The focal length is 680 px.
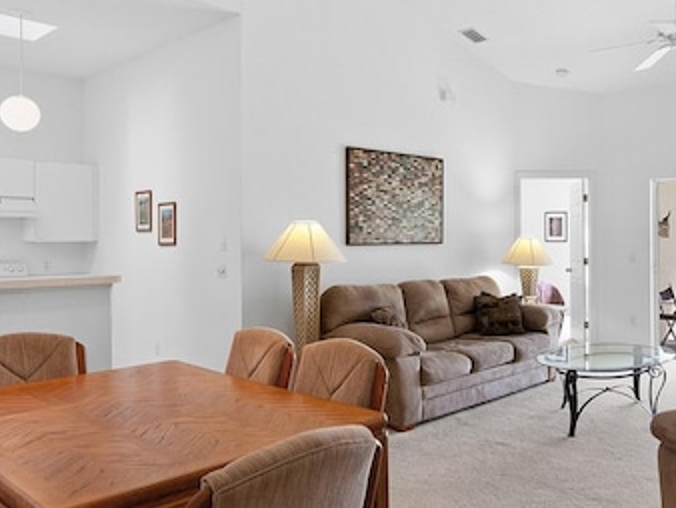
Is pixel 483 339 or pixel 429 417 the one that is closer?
pixel 429 417

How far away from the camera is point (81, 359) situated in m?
3.21

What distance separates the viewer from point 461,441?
4.43 meters

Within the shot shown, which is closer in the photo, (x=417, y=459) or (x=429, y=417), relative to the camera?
(x=417, y=459)

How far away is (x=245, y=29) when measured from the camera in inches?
201

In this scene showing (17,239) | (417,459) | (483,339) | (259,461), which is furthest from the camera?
(17,239)

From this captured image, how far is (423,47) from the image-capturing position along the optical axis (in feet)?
21.6

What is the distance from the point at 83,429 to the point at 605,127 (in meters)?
6.78

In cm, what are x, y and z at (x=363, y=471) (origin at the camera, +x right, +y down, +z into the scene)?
(6, 48, 153)

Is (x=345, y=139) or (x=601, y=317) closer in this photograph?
(x=345, y=139)

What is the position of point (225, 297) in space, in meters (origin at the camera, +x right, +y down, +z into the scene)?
(-0.84, 0.32, 5.31)

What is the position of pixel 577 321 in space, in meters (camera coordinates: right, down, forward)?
(2.85, 0.79, 7.81)

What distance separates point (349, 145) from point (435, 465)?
297 centimetres

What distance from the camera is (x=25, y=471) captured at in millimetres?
1774

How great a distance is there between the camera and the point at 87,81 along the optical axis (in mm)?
7267

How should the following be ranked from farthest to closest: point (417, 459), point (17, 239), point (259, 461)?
point (17, 239), point (417, 459), point (259, 461)

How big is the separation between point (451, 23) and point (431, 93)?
70 cm

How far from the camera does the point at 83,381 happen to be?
2865 mm

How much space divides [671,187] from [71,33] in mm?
6122

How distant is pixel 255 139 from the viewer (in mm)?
5214

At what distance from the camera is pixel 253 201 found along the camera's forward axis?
17.1ft

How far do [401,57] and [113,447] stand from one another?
5170 mm

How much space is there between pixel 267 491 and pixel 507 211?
21.7 feet
